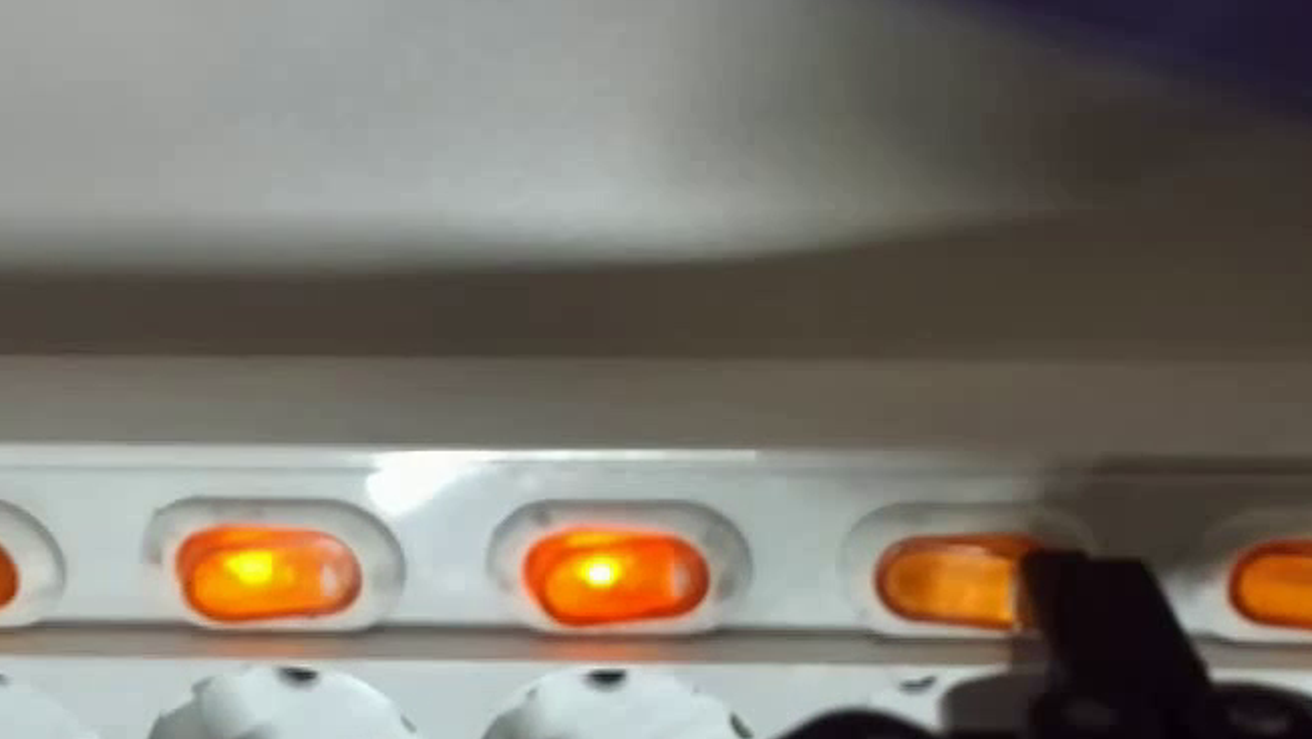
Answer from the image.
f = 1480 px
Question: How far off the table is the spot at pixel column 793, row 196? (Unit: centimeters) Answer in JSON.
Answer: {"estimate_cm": 0.0}

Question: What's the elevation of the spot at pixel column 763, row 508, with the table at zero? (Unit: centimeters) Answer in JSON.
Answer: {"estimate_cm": 4.3}

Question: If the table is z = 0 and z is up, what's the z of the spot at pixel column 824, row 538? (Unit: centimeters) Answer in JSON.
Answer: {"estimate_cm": 4.3}

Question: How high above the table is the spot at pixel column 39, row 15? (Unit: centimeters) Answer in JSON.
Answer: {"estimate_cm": 0.0}

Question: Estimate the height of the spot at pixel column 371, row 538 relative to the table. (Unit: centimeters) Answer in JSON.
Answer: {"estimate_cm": 4.2}

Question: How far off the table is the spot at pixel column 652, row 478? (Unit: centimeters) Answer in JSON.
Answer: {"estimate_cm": 4.3}

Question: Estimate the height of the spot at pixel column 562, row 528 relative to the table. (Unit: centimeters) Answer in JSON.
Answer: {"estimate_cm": 4.3}

